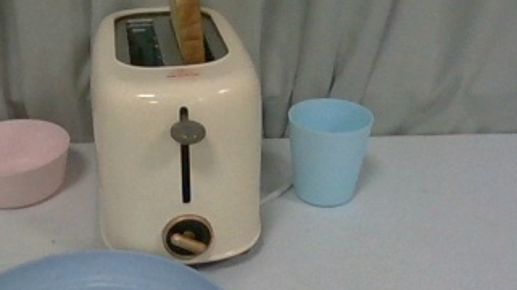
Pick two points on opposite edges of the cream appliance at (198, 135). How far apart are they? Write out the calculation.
Physical size: about 12.2 cm
Opposite edges: (95, 135), (260, 135)
Size in pixels = 260 - 95 = 165 px
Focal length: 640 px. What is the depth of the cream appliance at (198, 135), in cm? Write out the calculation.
Depth = focal length * physical size / size in pixels = 640 * 12.2 / 165 = 47.3 cm
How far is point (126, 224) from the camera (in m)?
0.50
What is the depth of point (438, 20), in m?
0.63
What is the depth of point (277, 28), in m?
0.63
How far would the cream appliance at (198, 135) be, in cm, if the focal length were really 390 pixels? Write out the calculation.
Depth = focal length * physical size / size in pixels = 390 * 12.2 / 165 = 28.8 cm
